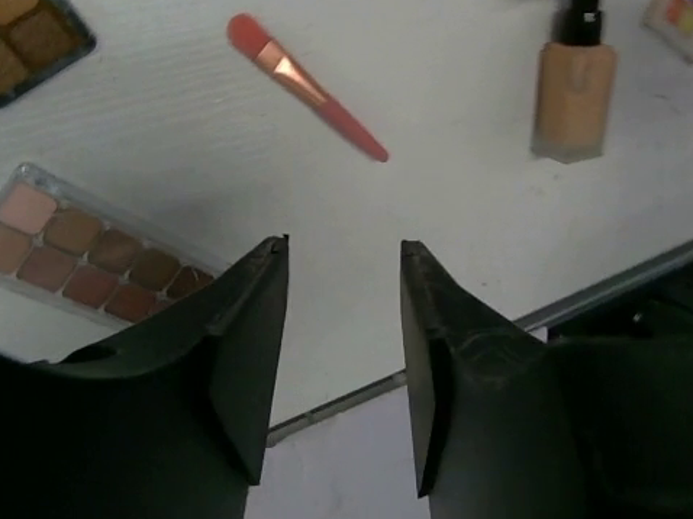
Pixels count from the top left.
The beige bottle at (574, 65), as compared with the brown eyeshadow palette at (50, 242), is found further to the right in the image.
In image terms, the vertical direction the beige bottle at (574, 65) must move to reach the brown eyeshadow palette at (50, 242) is down.
